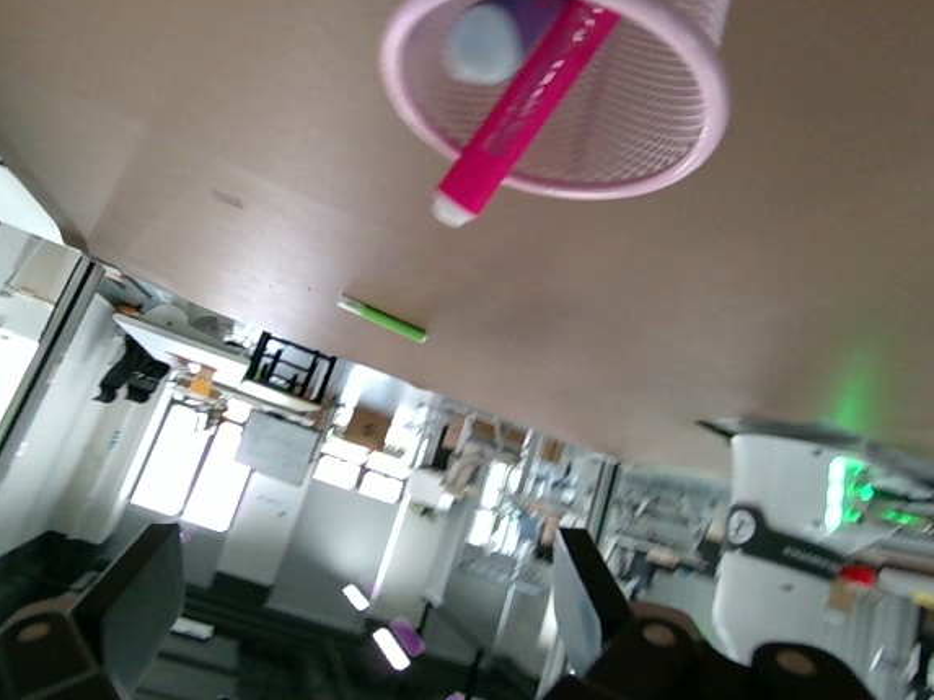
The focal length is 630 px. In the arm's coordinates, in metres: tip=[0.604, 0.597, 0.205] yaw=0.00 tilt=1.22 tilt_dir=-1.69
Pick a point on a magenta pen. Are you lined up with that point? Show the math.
Magenta pen: at (535, 98)
Spot straight below the gripper: (483, 184)
Offset right in the image ≈ 0.008 m
Offset up in the image ≈ 0.017 m
Image right, in the arm's axes = (cos(yaw), sin(yaw)) = (cos(0.00), sin(0.00)) = (1.000, 0.000)
Image up, in the arm's axes = (-sin(yaw), cos(yaw)) = (0.000, 1.000)
Move = offset right × image right + offset up × image up = 0.008 × (1.000, 0.000) + 0.017 × (0.000, 1.000) = (0.008, 0.017) m
Target = tip + move = (0.604, 0.597) + (0.008, 0.017) = (0.612, 0.614) m
Length of the move = √(0.008² + 0.017²) = 0.019 m
Lined up (within 0.02 m)? 0.019 < 0.02, so yes
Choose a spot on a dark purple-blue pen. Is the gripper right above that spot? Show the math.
Dark purple-blue pen: at (486, 39)
Spot straight below the gripper: (483, 184)
Offset right in the image ≈ -0.008 m
Offset up in the image ≈ 0.037 m
Image right, in the arm's axes = (cos(yaw), sin(yaw)) = (cos(0.00), sin(0.00)) = (1.000, 0.000)
Image up, in the arm's axes = (-sin(yaw), cos(yaw)) = (0.000, 1.000)
Move = offset right × image right + offset up × image up = -0.008 × (1.000, 0.000) + 0.037 × (0.000, 1.000) = (-0.008, 0.037) m
Target = tip + move = (0.604, 0.597) + (-0.008, 0.037) = (0.596, 0.634) m
Length of the move = √((-0.008)² + 0.037²) = 0.038 m
Lined up (within 0.02 m)? 0.038 ≥ 0.02, so no
